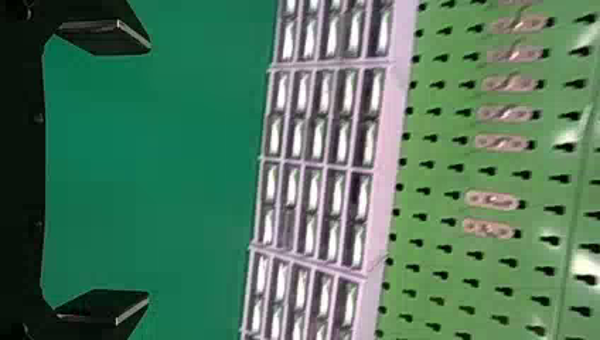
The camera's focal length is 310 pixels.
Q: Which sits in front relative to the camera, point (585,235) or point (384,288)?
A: point (585,235)
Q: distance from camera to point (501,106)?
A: ~518 millimetres
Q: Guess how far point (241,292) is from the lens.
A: ~580 millimetres
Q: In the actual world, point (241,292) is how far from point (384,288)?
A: ~281 millimetres
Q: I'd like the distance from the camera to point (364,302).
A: ~499 millimetres
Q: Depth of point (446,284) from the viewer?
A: ~555 millimetres
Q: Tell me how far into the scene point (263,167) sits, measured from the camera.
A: ~564 millimetres
